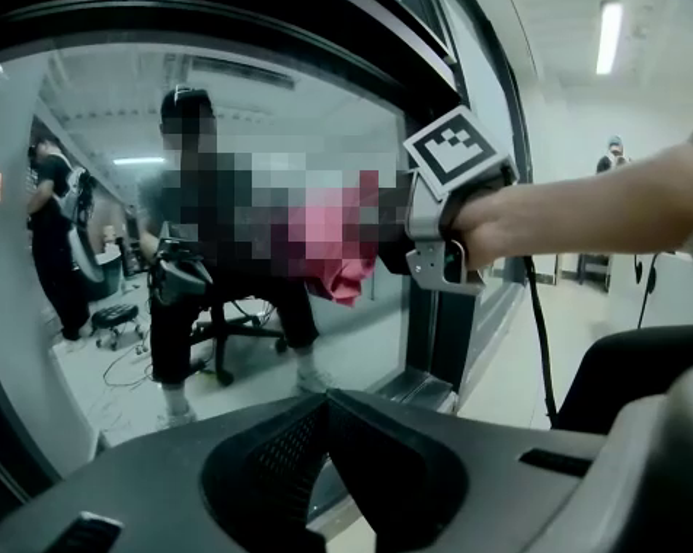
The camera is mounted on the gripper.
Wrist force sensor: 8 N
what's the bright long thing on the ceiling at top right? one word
Light
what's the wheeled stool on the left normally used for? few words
Sitting on
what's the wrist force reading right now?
The wrist force sensor reads 8 N.
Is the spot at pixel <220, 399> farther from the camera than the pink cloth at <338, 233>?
Yes
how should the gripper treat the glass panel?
Press only lightly against the glass and keep any hard gripper edges off it so it doesn't scratch or crack.
